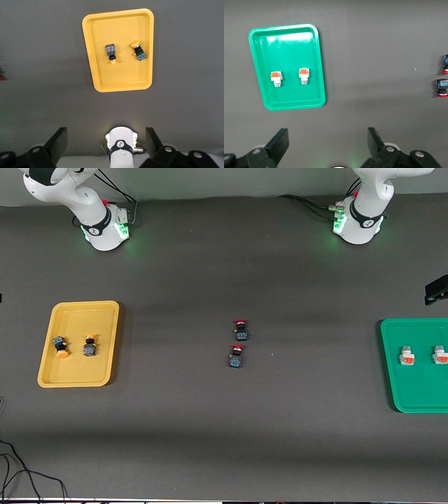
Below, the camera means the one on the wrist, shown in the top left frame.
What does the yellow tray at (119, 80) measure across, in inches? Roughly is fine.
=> 11 in
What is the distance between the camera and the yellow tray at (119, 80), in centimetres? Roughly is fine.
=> 64 cm or so.
